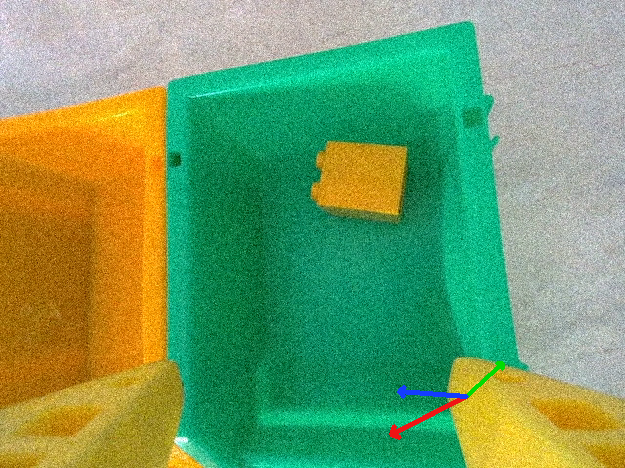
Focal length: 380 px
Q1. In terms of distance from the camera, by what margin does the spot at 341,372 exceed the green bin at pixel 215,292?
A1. 3.6cm

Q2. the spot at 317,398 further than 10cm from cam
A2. yes

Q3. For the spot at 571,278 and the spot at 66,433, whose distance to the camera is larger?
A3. the spot at 571,278

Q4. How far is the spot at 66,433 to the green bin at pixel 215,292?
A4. 9.5cm

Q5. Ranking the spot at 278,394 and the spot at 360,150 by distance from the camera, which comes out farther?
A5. the spot at 278,394

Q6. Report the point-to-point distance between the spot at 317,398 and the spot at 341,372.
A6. 1.9cm

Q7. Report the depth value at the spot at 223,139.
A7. 18.2cm

